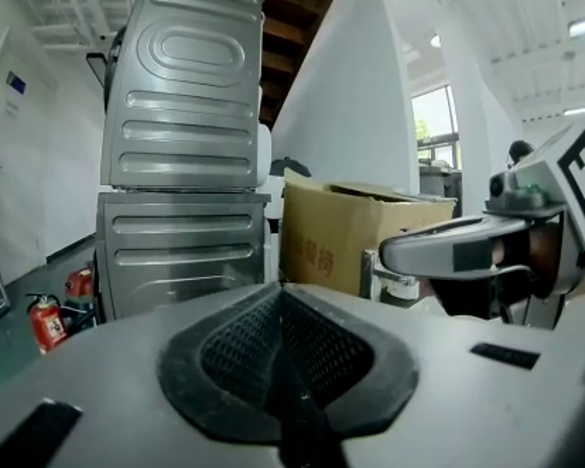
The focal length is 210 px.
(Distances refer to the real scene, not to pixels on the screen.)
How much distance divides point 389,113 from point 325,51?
837 mm

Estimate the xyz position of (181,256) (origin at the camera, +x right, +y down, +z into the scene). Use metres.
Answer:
(-0.316, 0.075, 0.578)

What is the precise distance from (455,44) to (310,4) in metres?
1.239

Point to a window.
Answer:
[433, 129]

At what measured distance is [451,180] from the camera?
152.0 cm

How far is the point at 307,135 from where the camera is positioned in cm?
163.8

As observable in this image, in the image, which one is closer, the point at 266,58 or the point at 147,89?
the point at 147,89

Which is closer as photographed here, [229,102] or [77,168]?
[229,102]

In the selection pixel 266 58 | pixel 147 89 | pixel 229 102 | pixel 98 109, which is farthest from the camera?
pixel 98 109

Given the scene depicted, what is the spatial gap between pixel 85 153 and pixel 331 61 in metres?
3.491

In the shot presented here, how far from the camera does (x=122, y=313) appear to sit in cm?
51.9

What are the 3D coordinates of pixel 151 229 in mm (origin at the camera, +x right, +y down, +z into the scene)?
(-384, 3, 522)

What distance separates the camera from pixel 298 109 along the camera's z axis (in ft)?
5.535

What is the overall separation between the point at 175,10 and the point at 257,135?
1.708 feet

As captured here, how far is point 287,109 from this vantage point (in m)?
1.818

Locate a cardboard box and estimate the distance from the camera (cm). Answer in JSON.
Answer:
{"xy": [351, 235], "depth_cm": 63.5}

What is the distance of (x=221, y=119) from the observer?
21.72 inches

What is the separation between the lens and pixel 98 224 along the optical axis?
44.7 centimetres

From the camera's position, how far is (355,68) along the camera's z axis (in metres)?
1.095
